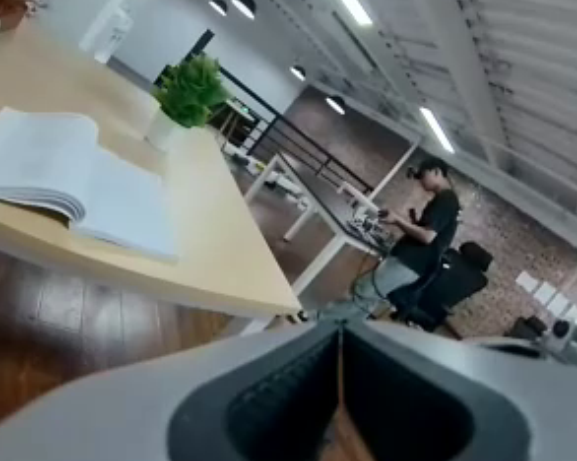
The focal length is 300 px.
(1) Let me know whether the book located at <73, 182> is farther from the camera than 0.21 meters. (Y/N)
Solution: Y
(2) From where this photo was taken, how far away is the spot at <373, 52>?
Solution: Around 367.4 centimeters
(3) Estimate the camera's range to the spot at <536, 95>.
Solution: Around 220.5 centimeters
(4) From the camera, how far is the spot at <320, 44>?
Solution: Around 422.8 centimeters
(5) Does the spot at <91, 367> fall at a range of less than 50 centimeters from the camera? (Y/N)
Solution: N
